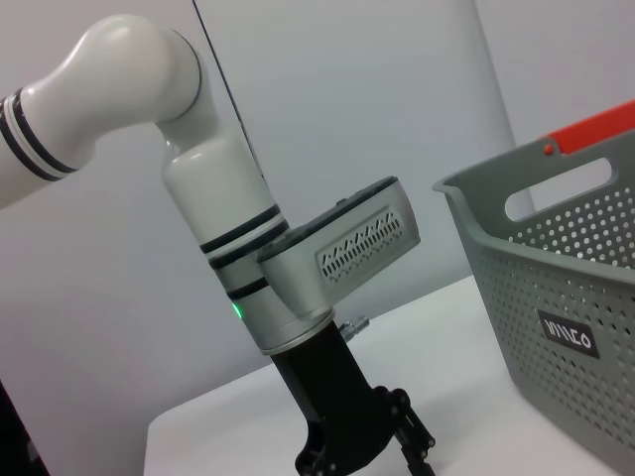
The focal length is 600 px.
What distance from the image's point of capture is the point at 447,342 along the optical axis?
0.665 meters

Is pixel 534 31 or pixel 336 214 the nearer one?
pixel 336 214

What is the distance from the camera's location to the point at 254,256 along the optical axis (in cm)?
40.4

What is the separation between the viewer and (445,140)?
0.847 m

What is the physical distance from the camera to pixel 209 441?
646 millimetres

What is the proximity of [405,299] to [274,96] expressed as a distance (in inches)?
13.59

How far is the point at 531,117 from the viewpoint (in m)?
0.793

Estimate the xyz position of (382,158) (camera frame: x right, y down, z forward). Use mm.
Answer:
(83, -115, 840)

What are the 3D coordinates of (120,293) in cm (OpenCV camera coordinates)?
(-26.3, 6.8, 78.4)

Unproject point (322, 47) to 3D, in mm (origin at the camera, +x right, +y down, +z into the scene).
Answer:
(-1, -257, 800)

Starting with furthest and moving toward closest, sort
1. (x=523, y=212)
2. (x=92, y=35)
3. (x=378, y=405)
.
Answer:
(x=523, y=212) > (x=378, y=405) > (x=92, y=35)

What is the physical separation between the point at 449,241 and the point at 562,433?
17.74 inches

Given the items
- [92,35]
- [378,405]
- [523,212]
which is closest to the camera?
[92,35]

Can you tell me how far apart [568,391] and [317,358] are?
0.170 metres

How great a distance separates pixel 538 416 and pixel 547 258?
0.614 feet

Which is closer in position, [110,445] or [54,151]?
[54,151]

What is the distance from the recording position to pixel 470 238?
45.1cm

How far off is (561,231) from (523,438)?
19.7cm

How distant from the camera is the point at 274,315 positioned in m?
0.403

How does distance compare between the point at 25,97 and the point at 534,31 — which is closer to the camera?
the point at 25,97

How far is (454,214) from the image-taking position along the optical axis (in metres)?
0.475

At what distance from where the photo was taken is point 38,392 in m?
0.778

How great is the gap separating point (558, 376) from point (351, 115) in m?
0.503
